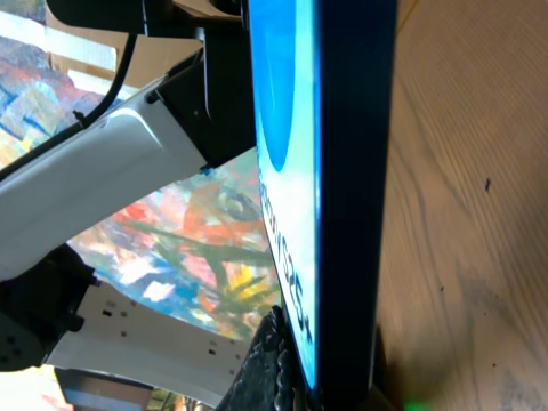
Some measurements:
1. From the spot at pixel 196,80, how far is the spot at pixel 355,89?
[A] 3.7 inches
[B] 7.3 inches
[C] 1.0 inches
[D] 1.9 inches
[B] 7.3 inches
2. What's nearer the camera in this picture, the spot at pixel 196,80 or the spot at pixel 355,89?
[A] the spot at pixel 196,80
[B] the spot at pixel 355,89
[B] the spot at pixel 355,89
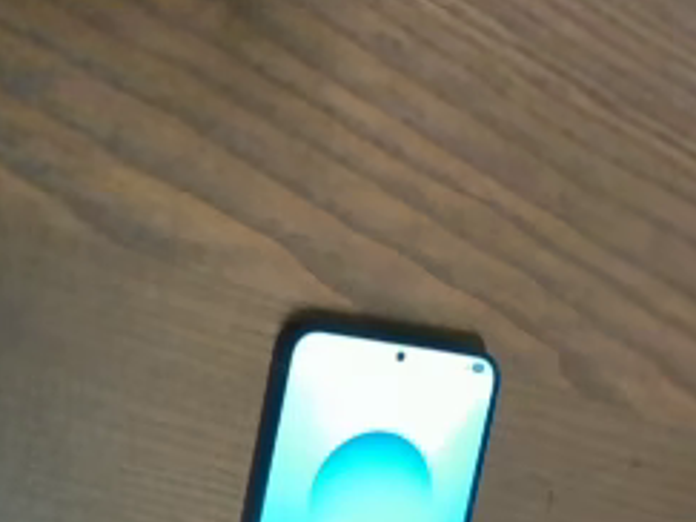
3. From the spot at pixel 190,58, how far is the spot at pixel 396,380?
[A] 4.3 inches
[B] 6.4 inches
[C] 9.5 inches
[A] 4.3 inches
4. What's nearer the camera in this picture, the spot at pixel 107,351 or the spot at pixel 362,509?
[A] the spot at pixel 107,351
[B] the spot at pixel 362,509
[A] the spot at pixel 107,351
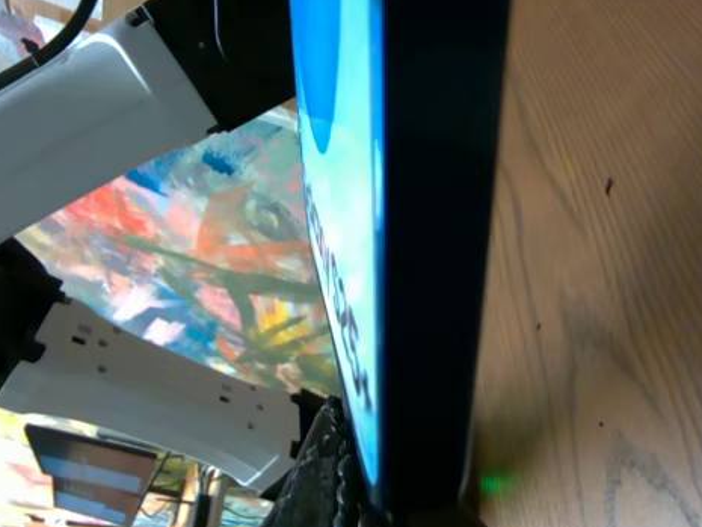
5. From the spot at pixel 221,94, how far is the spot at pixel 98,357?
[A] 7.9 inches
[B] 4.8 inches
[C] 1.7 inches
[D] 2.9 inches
[A] 7.9 inches
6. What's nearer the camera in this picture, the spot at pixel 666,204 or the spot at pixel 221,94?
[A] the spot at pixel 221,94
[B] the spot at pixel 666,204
[A] the spot at pixel 221,94
